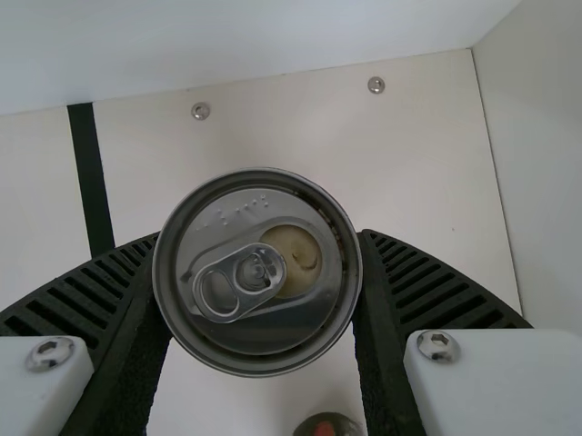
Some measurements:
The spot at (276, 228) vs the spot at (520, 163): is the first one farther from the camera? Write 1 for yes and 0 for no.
0
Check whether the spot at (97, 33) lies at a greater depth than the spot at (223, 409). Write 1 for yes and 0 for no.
0
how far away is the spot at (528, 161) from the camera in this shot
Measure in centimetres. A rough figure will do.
Around 25 centimetres.
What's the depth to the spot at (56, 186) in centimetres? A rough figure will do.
The spot at (56, 186) sits about 26 centimetres away.
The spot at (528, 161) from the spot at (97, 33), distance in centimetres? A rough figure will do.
Roughly 29 centimetres in a straight line.
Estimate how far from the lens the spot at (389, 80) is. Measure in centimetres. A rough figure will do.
28 centimetres.
